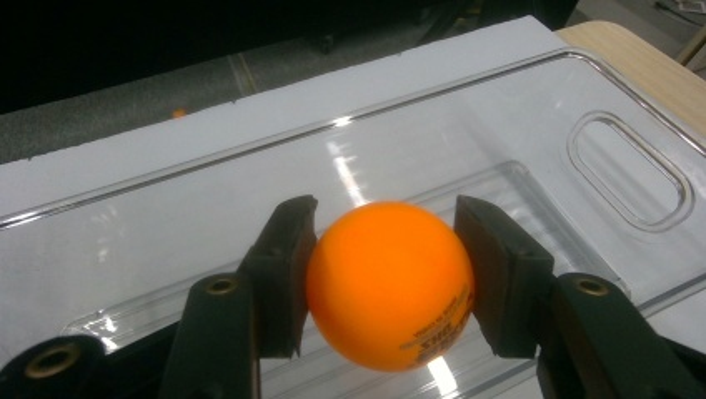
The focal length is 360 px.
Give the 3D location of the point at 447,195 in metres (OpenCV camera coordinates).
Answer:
(0.053, -0.002, 0.201)

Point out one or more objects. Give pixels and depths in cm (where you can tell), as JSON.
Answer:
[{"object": "orange ball", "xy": [387, 283], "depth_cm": 7.5}, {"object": "clear plastic tray", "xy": [500, 150]}]

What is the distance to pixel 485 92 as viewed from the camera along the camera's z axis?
9.67 inches

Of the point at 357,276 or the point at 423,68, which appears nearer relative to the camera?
the point at 357,276

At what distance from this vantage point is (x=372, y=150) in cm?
21.8

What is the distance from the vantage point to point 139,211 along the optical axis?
0.20 m

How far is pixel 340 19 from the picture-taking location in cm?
120.7

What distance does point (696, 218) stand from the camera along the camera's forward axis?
0.19 meters

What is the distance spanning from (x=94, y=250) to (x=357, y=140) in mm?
153

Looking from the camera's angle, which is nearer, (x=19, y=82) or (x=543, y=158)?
(x=543, y=158)

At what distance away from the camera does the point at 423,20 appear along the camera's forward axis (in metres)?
1.40

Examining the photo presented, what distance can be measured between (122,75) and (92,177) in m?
1.07

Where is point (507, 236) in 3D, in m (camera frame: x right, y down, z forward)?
(0.033, 0.008, 0.076)

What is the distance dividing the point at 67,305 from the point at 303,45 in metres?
1.31

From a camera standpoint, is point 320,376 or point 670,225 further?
point 670,225

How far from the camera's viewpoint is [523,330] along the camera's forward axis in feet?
0.24

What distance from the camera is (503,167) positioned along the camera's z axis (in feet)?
0.69
